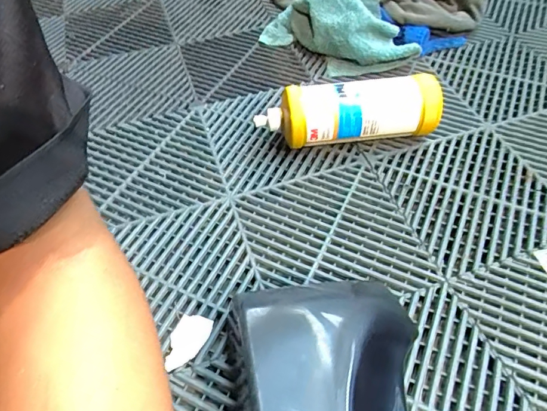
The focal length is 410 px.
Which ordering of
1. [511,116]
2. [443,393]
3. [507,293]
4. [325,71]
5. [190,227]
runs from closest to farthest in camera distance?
[443,393] < [507,293] < [190,227] < [511,116] < [325,71]

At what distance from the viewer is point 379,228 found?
505mm

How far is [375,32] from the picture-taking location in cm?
66.9

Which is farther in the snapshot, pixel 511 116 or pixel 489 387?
pixel 511 116

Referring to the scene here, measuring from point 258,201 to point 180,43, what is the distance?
0.424 meters

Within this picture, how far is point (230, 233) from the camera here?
50.9cm

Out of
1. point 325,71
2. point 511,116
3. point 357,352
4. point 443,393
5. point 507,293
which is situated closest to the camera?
point 357,352

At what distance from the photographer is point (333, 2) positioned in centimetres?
68.1

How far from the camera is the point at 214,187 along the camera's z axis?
54.8 cm

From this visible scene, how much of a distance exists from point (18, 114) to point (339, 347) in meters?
0.293

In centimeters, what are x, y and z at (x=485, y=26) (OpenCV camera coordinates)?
(39.4, -33.2, 76.1)

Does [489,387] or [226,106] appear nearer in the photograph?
[489,387]

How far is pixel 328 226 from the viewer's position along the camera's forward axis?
0.509 m

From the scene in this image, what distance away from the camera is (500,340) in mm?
419

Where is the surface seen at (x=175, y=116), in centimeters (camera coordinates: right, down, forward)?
(-15.1, -13.8, 63.5)

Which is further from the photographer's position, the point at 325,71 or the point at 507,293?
the point at 325,71

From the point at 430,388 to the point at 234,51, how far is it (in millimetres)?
630

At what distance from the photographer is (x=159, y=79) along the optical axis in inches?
28.07

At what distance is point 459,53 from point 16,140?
2.460 feet

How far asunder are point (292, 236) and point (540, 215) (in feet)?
1.018

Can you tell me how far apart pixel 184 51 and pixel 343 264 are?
1.739 ft

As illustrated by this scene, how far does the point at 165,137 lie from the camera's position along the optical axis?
60.9cm

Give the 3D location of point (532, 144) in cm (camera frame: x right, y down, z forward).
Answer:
(37.6, -8.9, 59.7)
